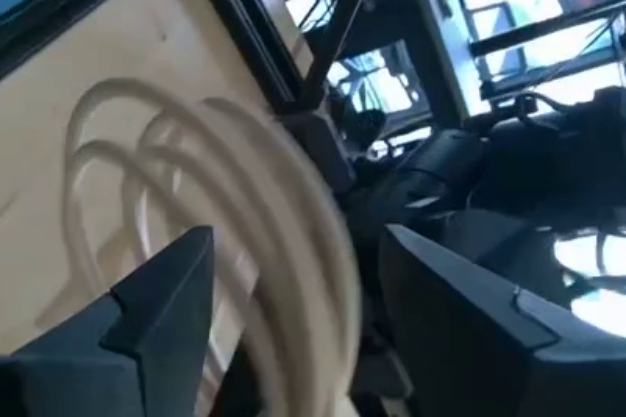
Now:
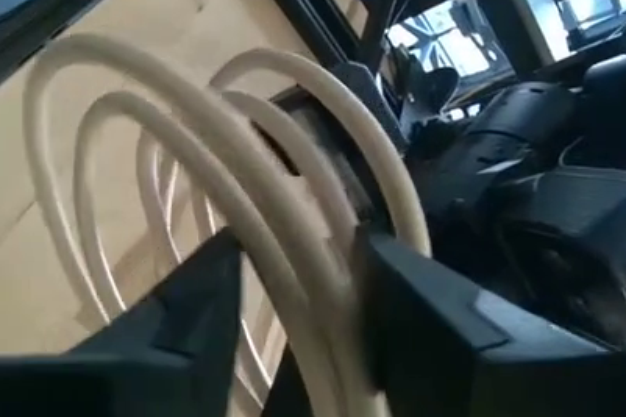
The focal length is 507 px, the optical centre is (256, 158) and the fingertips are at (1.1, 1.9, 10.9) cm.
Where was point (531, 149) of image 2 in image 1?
[447, 187]
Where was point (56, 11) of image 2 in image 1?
[36, 31]
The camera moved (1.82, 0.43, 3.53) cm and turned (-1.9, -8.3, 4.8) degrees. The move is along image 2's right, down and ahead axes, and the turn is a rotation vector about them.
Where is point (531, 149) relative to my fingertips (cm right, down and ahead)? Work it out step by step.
In image 1: (447, 187)
Lens distortion: small, but the point shifts too little to triangulate reliably
Depth ≈ 19.2 cm
Right of the camera = (x - centre x) * depth / focal length = (531 - 256) * 19.2 / 507 = 10.4 cm
Down from the camera = (y - centre y) * depth / focal length = (149 - 158) * 19.2 / 507 = -0.3 cm
Offset = (right, down, depth) - fingertips = (10.4, -0.3, 19.2) - (1.1, 1.9, 10.9) = (9.3, -2.2, 8.3) cm
Would the fingertips close on that exact spot? no
